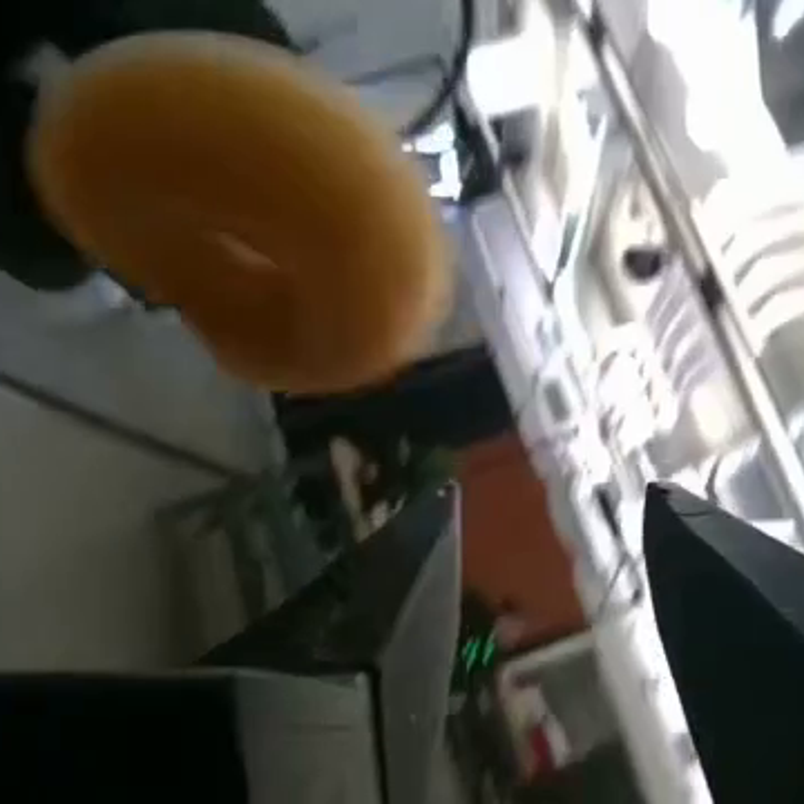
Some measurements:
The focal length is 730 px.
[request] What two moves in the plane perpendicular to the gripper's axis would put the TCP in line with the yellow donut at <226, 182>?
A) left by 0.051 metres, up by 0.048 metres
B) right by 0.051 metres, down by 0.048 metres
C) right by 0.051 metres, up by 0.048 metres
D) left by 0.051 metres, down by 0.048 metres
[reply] A) left by 0.051 metres, up by 0.048 metres
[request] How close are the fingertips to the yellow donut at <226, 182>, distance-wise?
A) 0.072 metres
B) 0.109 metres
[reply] A) 0.072 metres
